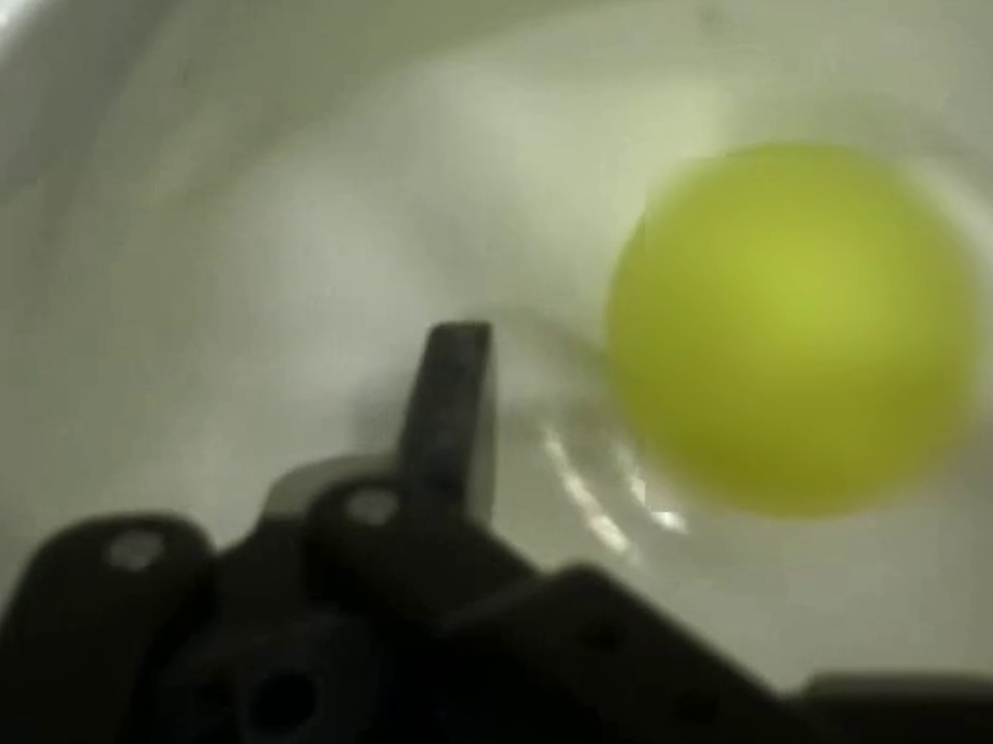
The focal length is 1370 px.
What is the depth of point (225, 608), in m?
0.11
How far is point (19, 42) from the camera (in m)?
0.09
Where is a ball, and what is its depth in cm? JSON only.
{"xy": [793, 329], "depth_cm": 14.5}
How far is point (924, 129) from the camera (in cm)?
16.0
